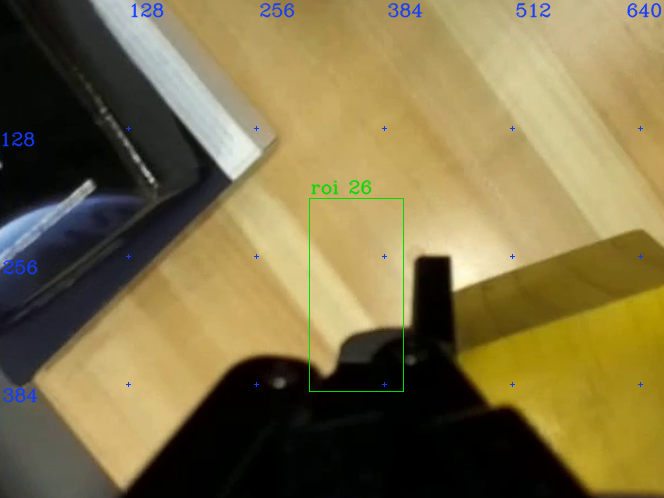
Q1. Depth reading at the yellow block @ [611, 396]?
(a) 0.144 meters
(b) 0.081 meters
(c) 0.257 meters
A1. a

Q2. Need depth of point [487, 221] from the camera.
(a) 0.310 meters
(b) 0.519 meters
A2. a

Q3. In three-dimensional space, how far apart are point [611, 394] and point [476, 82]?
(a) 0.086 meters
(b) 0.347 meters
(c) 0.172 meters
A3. c

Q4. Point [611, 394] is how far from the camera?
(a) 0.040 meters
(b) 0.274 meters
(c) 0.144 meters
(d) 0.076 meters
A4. c

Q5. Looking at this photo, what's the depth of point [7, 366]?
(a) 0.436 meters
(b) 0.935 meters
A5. a

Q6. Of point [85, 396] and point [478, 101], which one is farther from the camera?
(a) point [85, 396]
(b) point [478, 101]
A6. a

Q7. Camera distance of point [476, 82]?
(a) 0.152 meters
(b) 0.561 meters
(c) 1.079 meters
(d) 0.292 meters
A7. d

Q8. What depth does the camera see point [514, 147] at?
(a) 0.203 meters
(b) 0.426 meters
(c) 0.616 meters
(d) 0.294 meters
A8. d

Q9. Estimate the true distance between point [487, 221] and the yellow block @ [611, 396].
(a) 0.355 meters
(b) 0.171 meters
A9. b

